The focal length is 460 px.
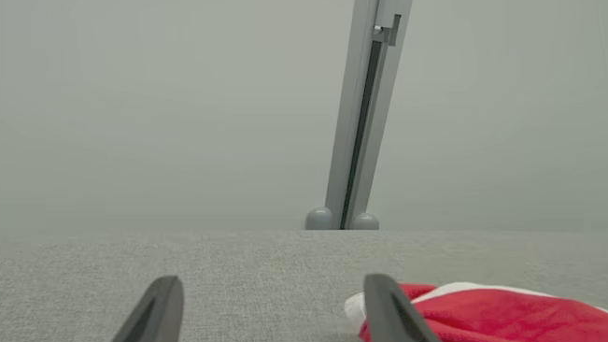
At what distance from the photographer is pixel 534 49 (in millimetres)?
641

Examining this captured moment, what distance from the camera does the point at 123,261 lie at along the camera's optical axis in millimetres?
290

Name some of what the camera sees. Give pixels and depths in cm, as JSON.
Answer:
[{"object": "upright metal post", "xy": [369, 58], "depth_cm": 63.3}]

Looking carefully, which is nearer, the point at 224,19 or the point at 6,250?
the point at 6,250

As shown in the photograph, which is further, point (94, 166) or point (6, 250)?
point (94, 166)

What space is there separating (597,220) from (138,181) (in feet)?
2.370

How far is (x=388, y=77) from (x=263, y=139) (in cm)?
18.2

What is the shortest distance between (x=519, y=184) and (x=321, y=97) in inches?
13.21

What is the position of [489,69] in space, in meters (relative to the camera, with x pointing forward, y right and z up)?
(0.643, 0.244, 0.130)

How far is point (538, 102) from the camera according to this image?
2.200ft

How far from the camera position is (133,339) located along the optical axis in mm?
79

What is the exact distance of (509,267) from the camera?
0.325 metres

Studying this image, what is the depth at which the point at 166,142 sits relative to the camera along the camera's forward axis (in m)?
0.624

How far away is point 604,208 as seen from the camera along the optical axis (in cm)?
75.7

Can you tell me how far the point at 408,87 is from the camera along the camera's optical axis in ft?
2.092

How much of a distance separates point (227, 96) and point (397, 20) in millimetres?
230

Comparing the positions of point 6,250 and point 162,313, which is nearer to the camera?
point 162,313

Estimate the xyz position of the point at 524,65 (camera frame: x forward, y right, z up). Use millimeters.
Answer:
(648, 291, 136)
